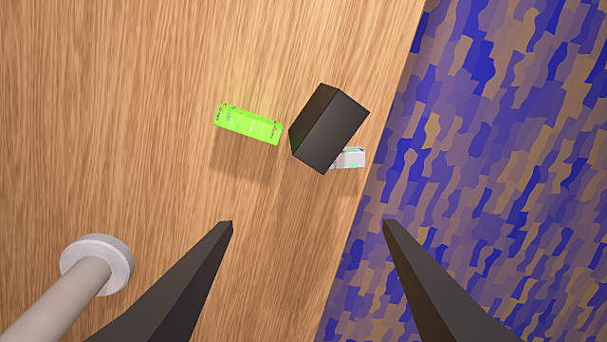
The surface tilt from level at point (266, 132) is 0°.
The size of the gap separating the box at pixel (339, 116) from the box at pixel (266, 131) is 0.009 m.
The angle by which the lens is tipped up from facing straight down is 19°.
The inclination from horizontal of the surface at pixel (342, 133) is 0°.
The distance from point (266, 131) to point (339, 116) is 0.111 m.
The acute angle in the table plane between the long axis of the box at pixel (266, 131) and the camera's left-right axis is 20°.
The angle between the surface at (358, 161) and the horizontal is 0°.
